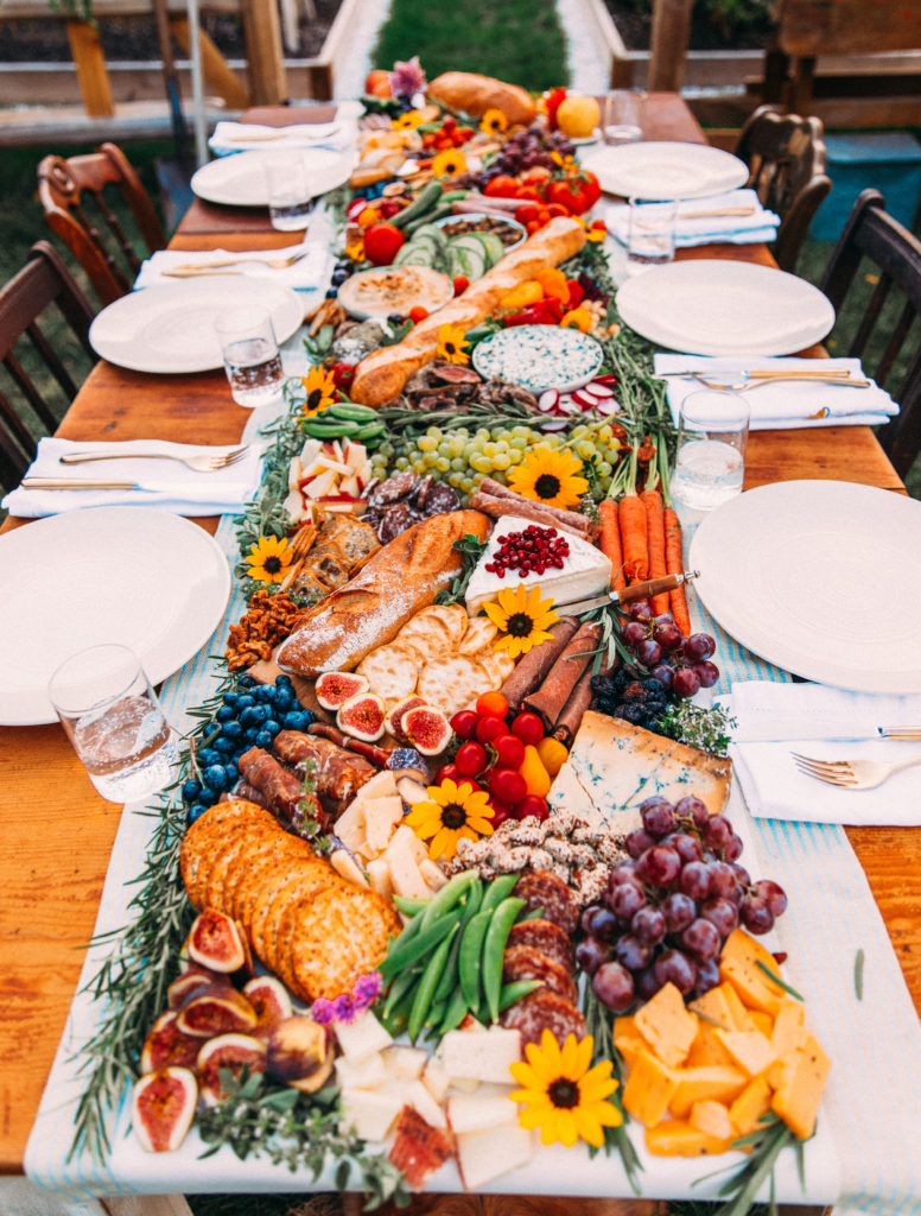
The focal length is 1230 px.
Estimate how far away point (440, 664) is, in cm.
100.8
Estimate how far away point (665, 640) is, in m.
0.978
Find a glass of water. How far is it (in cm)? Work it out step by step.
Pixel: (114, 722)
Endpoints: (82, 651), (147, 796)
Size in pixels = √((147 - 82)² + (796 - 651)²) = 159 px
True size ≈ 12.0 cm
Depth = focal length × true size / size in pixels = 1230 × 12.0 / 159 = 92.8 cm
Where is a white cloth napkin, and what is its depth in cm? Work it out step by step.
Pixel: (785, 393)
Endpoints: (656, 371), (897, 407)
Size in pixels = √((897 - 656)² + (407 - 371)²) = 244 px
True size ≈ 24.7 cm
Depth = focal length × true size / size in pixels = 1230 × 24.7 / 244 = 124.5 cm
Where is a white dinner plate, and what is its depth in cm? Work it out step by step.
Pixel: (724, 309)
Endpoints: (617, 299), (833, 316)
Size in pixels = √((833 - 617)² + (316 - 299)²) = 217 px
True size ≈ 24.5 cm
Depth = focal length × true size / size in pixels = 1230 × 24.5 / 217 = 138.9 cm
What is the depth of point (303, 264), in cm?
155.5
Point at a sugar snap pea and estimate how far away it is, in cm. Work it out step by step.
Pixel: (497, 951)
Endpoints: (491, 1019), (510, 895)
Size in pixels = √((510 - 491)² + (1019 - 895)²) = 125 px
True size ≈ 8.2 cm
Depth = focal length × true size / size in pixels = 1230 × 8.2 / 125 = 80.7 cm
